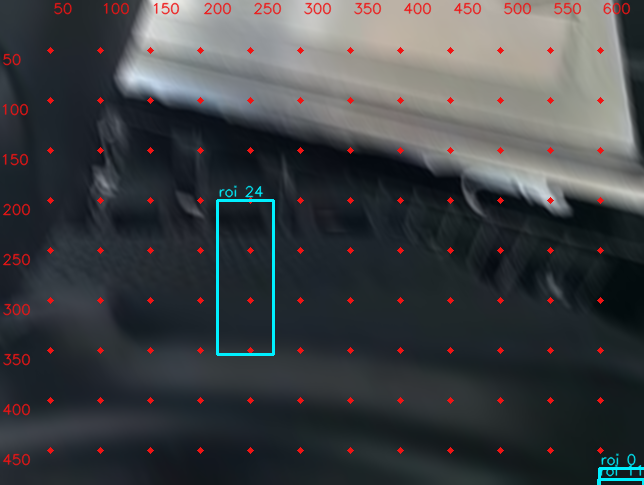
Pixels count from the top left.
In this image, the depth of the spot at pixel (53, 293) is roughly 6.7 cm.
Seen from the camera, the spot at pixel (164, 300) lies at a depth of 6.4 cm.
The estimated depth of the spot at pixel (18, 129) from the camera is 5.8 cm.
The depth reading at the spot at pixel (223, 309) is 6.3 cm.
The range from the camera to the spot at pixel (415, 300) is 6.7 cm.
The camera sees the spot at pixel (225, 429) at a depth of 5.4 cm.
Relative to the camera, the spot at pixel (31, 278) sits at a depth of 6.8 cm.
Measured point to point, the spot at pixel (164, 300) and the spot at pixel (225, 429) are 1.5 cm apart.
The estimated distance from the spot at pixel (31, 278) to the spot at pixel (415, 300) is 3.9 cm.
